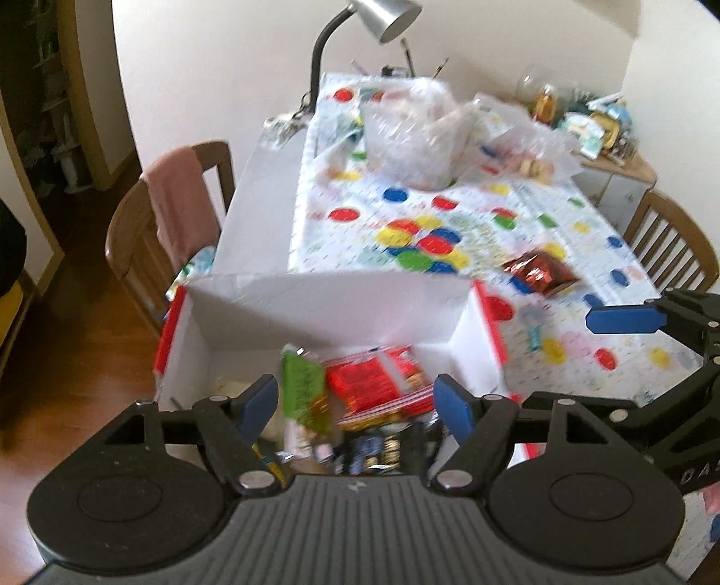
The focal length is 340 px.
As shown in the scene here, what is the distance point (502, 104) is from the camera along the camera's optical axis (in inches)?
21.00

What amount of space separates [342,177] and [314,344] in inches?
14.53

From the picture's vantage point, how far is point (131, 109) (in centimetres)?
78.2

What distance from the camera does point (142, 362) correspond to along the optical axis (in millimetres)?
1123

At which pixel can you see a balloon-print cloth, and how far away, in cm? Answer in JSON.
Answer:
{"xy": [450, 215], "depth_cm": 54.8}

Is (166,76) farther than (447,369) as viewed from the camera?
Yes

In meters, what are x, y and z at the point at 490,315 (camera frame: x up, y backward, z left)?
(-0.013, -0.275, -0.116)

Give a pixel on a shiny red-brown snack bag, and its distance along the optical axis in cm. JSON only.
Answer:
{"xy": [538, 267], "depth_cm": 41.7}

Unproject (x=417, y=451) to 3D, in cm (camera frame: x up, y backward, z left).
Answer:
(-12.3, -25.2, -5.0)

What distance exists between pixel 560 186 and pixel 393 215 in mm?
489

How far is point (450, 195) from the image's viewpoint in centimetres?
58.6

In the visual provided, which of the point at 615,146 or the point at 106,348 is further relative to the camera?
the point at 106,348

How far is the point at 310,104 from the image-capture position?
0.78 metres

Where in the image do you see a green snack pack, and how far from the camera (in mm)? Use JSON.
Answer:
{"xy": [303, 388], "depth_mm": 298}

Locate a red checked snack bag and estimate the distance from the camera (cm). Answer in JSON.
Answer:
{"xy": [377, 383], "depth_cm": 29.3}

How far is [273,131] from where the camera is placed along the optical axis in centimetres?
75.1

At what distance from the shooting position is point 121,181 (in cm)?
206.3

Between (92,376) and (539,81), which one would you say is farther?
(92,376)

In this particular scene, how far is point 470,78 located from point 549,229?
655 millimetres

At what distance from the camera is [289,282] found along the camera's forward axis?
294mm

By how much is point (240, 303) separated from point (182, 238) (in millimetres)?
493
